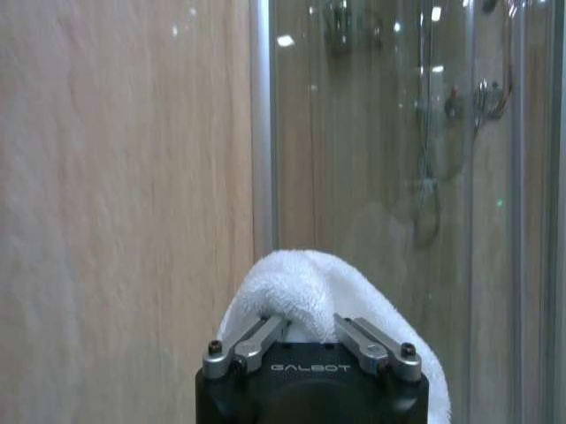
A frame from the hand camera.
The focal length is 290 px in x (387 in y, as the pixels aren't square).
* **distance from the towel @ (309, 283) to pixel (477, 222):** 43.5 cm
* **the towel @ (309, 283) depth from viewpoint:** 16.7 cm
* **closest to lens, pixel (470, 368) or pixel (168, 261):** pixel (168, 261)
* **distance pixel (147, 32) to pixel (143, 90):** 5.3 cm
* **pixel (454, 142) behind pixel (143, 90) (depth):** 15.5 cm
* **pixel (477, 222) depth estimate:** 47.8 cm
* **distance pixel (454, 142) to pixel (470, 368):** 28.9 cm
